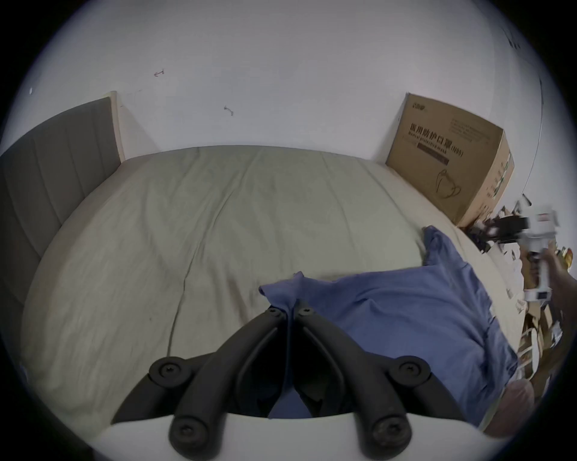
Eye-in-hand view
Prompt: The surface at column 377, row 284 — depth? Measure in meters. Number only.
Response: 0.232

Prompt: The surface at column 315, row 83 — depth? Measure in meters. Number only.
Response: 0.575

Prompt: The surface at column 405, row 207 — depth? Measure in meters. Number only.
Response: 0.491

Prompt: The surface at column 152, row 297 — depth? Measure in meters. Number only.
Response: 0.176

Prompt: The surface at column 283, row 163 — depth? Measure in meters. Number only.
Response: 0.575

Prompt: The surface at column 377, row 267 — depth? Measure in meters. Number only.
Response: 0.276

